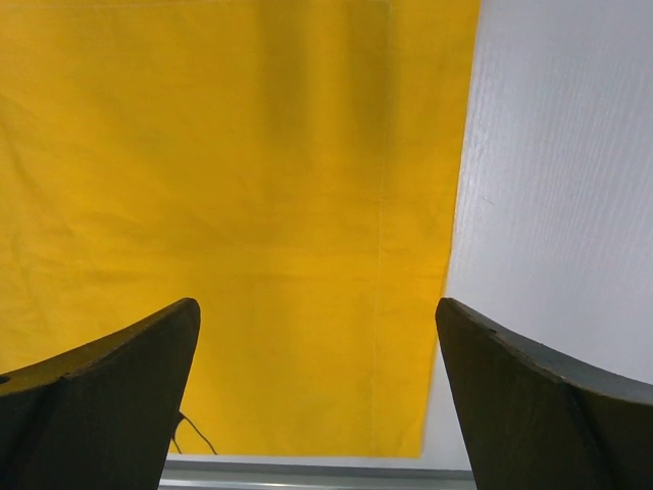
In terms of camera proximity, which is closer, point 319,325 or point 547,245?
point 547,245

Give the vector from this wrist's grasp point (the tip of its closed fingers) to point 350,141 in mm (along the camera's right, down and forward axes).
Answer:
(17, -77, 64)

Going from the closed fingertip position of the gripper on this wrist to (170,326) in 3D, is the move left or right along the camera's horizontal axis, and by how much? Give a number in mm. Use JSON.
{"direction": "left", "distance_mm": 43}

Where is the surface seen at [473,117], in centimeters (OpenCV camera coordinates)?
(7.6, -6.8, 20.6)

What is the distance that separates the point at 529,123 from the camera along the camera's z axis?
0.675ft

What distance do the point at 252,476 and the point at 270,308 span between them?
208mm

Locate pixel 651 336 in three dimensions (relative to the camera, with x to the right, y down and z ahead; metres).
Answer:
(0.223, 0.060, 0.270)

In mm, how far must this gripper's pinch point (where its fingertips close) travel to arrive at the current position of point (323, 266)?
104

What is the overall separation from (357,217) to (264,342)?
117 mm

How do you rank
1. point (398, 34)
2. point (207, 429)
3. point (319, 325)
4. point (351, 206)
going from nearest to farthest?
point (398, 34) < point (351, 206) < point (319, 325) < point (207, 429)

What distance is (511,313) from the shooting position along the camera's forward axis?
0.267 meters

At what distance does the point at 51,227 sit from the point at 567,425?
0.281 metres

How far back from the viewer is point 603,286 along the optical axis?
9.95 inches

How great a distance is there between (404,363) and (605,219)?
0.158 meters

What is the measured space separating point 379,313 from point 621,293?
0.156 metres

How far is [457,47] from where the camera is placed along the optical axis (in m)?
0.189

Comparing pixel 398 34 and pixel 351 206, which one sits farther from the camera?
pixel 351 206

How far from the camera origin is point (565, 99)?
0.199m

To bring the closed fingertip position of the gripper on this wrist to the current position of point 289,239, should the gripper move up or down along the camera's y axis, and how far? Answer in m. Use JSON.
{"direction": "up", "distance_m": 0.026}

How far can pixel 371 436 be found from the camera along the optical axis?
33.4 centimetres

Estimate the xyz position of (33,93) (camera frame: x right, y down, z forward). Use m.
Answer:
(-0.154, -0.082, 0.208)

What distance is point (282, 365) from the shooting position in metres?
0.297

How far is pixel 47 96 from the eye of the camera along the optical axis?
0.209m

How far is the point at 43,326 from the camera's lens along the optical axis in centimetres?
28.8

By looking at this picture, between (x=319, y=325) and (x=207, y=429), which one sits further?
(x=207, y=429)

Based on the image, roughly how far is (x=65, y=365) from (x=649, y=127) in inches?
10.49

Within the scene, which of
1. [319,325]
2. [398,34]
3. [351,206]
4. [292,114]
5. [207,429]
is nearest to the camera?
[398,34]
